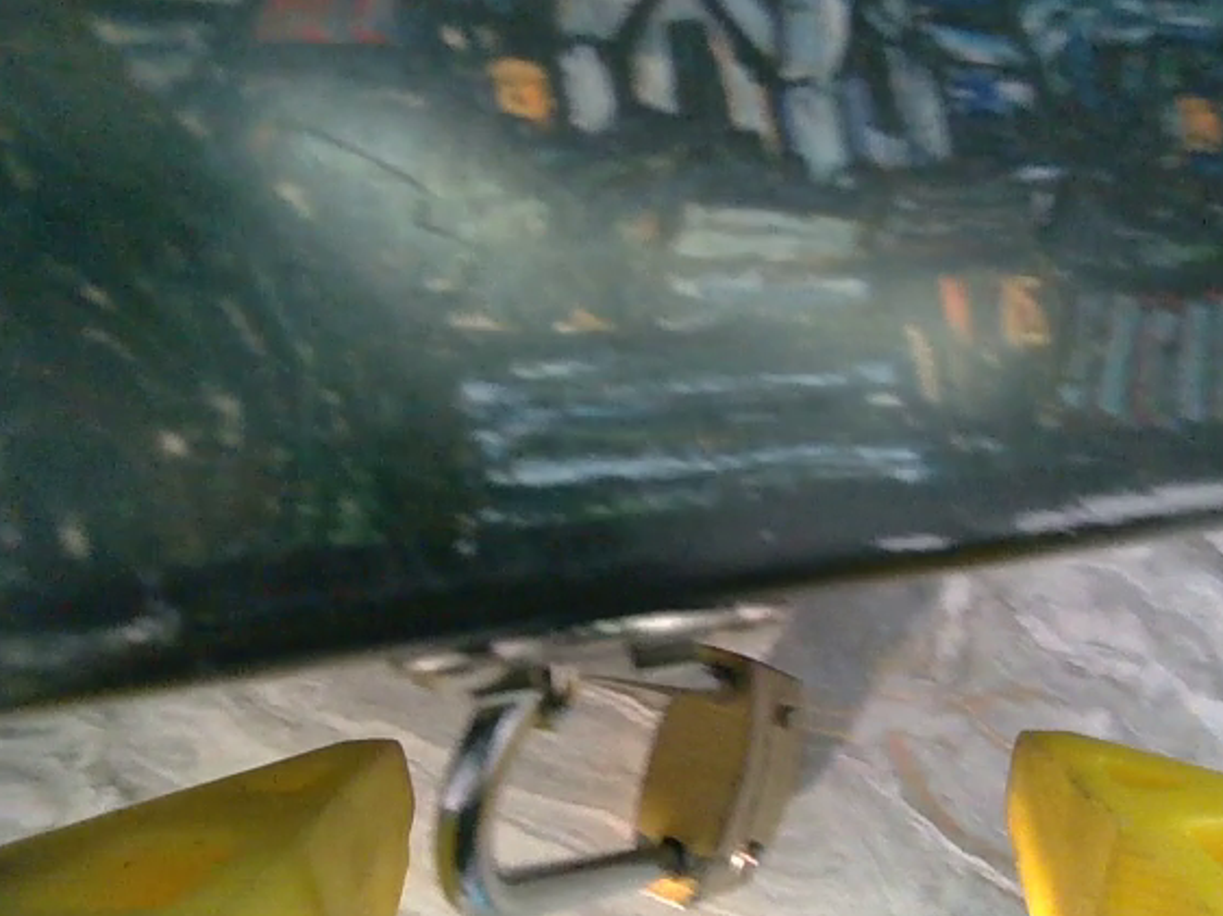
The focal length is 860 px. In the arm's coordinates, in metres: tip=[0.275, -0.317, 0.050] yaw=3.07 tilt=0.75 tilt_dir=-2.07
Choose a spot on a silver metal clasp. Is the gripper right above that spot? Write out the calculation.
Silver metal clasp: pixel (727, 749)
Spot straight below the gripper: (670, 771)
Gap right in the image ≈ 0.007 m
Gap up in the image ≈ 0.002 m
Image right, in the arm's axes = (cos(yaw), sin(yaw)) = (cos(3.07), sin(3.07)) = (-0.997, 0.072)
Image up, in the arm's axes = (-sin(yaw), cos(yaw)) = (-0.072, -0.997)
Move = gap right × image right + gap up × image up = 0.007 × (-0.997, 0.072) + 0.002 × (-0.072, -0.997) = (-0.007, -0.001) m
New position = tip + move = (0.275, -0.317) + (-0.007, -0.001) = (0.268, -0.318) m
Distance to move = √((-0.007)² + (-0.001)²) = 0.007 m
Lined up (within 0.02 m)? 0.007 < 0.02, so yes
